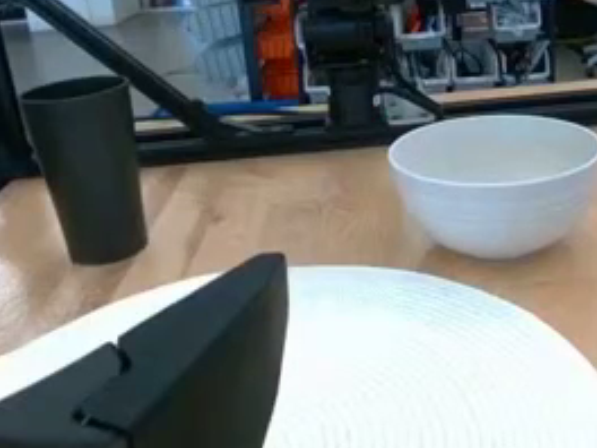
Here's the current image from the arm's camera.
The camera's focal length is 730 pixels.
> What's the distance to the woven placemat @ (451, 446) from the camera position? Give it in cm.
33 centimeters
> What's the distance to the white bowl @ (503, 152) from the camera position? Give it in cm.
57 centimeters
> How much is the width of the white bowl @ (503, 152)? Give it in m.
0.13 meters
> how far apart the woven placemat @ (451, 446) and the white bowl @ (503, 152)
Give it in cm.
28 centimeters
